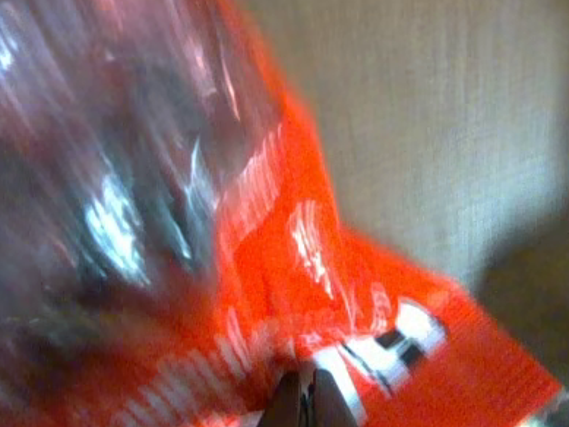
I need the actual distance from the spot at pixel <293, 142> to the spot at pixel <486, 423>, not the on-screen one. Reply in plain English. The spot at pixel <486, 423> lies at a distance from the spot at pixel <293, 142> of about 2.9 in.
Checking: how far is the spot at pixel <373, 92> from my camera right now? Reply in plain English. Measured from the camera, the spot at pixel <373, 92> is 4.0 in away.
So how far away from us is the spot at pixel <250, 335> in this picture? Reply in plain English. In this image, the depth of the spot at pixel <250, 335> is roughly 3.8 in.
From the camera's point of view, is the spot at pixel <433, 59> more than 3 in away? (yes/no) yes
